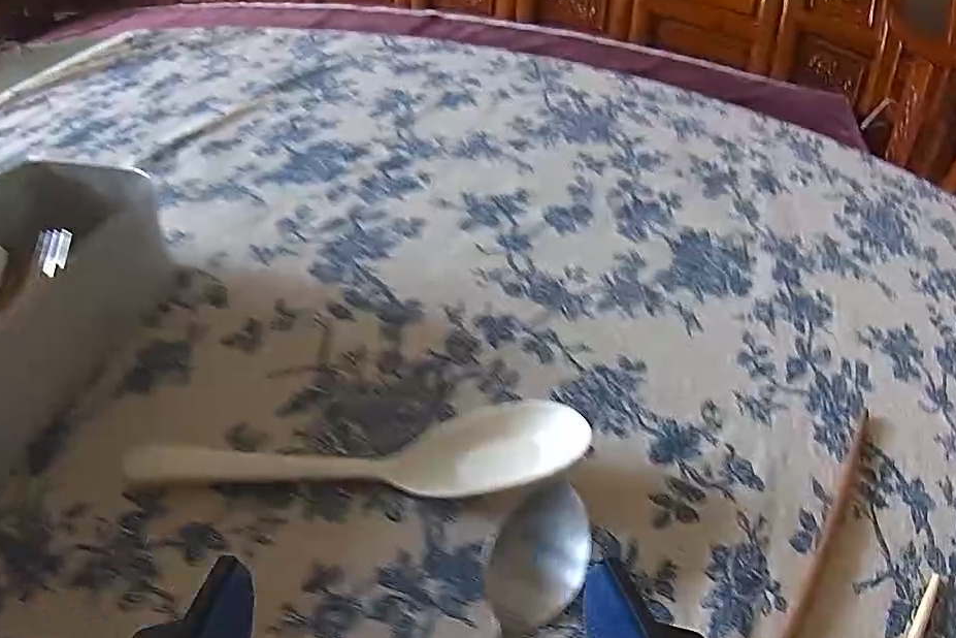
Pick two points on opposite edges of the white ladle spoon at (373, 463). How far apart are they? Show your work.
Actual size: about 13.0 cm
Edge pixels: (194, 484), (590, 438)
Size in pixels = sqrt((590 - 194)^2 + (484 - 438)^2) = 399 px
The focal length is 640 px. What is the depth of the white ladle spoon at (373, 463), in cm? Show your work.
Depth = focal length * actual size / size in pixels = 640 * 13.0 / 399 = 20.9 cm
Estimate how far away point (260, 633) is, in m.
0.170
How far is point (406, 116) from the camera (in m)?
0.406
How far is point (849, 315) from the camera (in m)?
0.270
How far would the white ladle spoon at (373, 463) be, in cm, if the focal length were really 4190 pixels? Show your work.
Depth = focal length * actual size / size in pixels = 4190 * 13.0 / 399 = 136.5 cm
